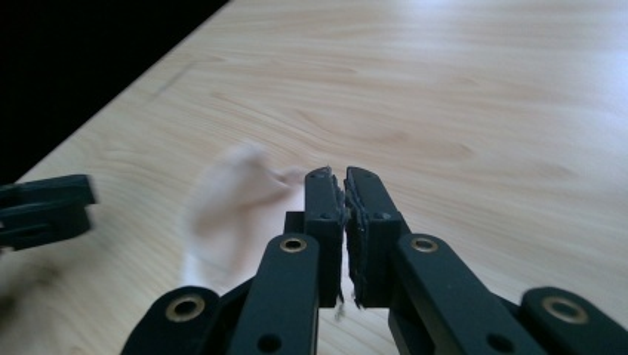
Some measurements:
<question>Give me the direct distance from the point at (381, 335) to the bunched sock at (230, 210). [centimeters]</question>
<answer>12.9 cm</answer>
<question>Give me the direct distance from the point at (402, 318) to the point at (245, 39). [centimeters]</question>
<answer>39.4 cm</answer>
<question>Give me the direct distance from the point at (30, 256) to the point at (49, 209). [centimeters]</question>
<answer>13.2 cm</answer>
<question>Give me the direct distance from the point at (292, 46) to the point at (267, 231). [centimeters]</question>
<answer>22.5 cm</answer>
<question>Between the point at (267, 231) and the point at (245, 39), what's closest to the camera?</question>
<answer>the point at (267, 231)</answer>
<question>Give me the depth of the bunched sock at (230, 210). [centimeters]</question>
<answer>22.7 cm</answer>
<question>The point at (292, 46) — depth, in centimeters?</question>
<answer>34.6 cm</answer>
